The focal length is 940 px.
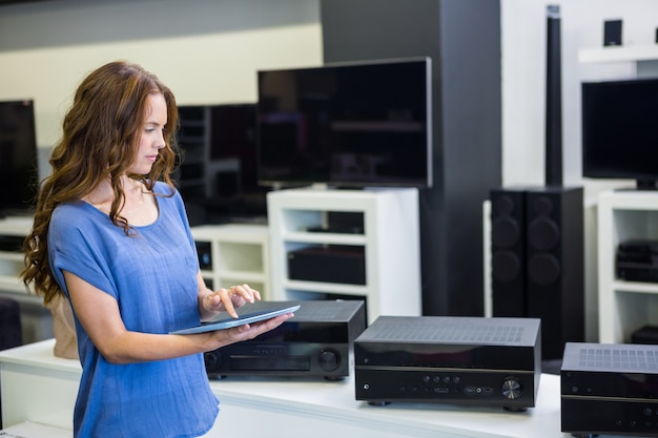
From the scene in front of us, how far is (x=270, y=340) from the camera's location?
6.82 ft

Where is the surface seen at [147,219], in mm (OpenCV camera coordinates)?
(-316, 0, 1631)

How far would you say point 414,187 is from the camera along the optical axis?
382 cm

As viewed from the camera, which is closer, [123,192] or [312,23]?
[123,192]

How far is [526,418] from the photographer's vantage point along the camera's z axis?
178cm

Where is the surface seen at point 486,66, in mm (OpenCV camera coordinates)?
(699, -678, 4160)

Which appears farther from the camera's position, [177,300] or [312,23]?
[312,23]

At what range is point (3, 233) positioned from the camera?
5.04 meters

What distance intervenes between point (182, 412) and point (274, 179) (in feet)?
8.44

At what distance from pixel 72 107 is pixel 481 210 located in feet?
9.59

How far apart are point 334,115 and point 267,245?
645 mm

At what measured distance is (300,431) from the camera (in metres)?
1.94

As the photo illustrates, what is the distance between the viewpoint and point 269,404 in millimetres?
1973

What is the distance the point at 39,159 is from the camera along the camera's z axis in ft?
17.6

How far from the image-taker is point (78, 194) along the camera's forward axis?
152cm

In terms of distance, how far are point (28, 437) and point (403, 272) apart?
196 centimetres

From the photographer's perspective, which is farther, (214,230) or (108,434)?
(214,230)

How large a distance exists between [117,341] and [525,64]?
3.25 metres

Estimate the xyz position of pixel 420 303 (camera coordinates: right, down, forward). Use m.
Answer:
(0.40, 0.36, 4.02)

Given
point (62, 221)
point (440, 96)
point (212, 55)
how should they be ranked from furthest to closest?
1. point (212, 55)
2. point (440, 96)
3. point (62, 221)

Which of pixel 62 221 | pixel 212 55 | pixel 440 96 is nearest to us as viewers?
pixel 62 221

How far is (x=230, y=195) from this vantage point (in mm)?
4414

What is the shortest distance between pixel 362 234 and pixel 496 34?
1.19m
